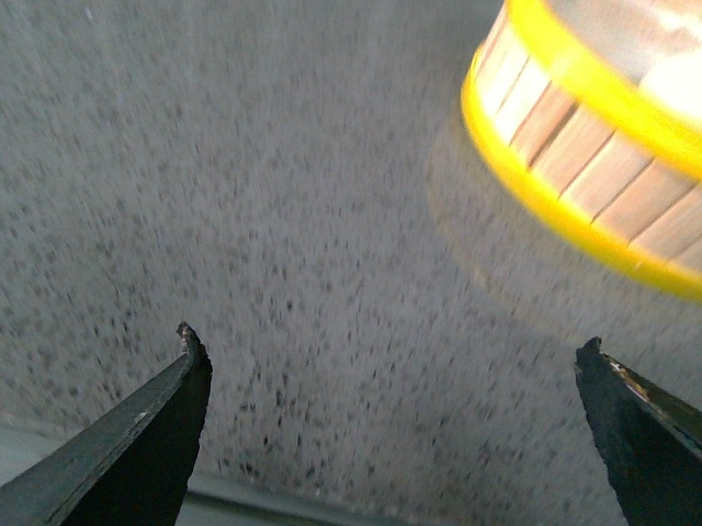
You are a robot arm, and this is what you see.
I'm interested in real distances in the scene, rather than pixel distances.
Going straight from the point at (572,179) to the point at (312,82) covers 6.0 inches.
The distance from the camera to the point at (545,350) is 7.1 inches.
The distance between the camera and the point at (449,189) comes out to 9.0 inches.
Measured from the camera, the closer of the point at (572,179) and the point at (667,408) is the point at (667,408).
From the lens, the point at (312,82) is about 10.1 inches away.
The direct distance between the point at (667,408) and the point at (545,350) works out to 4.2 inches.
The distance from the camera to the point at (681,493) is 2.8 inches.
